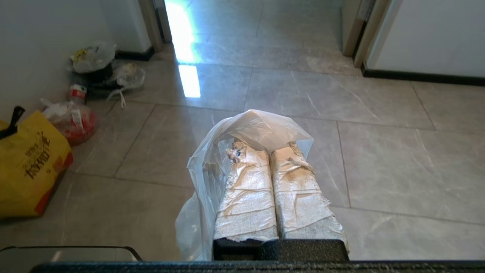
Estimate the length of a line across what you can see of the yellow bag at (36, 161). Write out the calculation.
Actual size: about 32.5 cm
Edges: (36, 111), (36, 215)
Size in pixels = 215 - 111 = 104 px
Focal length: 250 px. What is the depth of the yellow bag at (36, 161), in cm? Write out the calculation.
Distance from the camera = focal length * actual size / size in pixels = 250 * 32.5 / 104 = 78.1 cm
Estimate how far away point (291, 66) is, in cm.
136.2
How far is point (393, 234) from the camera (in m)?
0.740
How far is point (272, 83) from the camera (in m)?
1.256
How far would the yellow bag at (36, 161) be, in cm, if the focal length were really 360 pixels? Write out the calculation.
Distance from the camera = focal length * actual size / size in pixels = 360 * 32.5 / 104 = 112.5 cm
